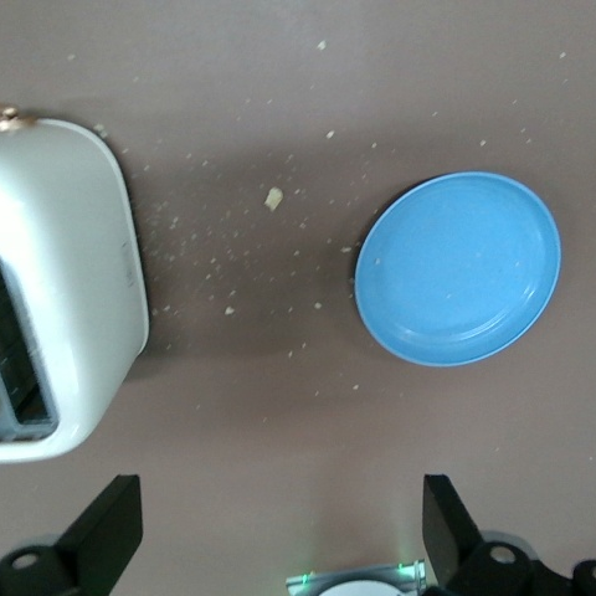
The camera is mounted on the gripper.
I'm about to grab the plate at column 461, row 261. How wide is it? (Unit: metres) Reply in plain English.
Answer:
The breadth of the plate at column 461, row 261 is about 0.199 m.
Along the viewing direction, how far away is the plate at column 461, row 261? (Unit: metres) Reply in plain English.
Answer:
From the lens, the plate at column 461, row 261 is about 0.469 m away.
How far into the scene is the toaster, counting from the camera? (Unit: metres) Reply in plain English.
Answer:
Seen from the camera, the toaster lies at a depth of 0.281 m.
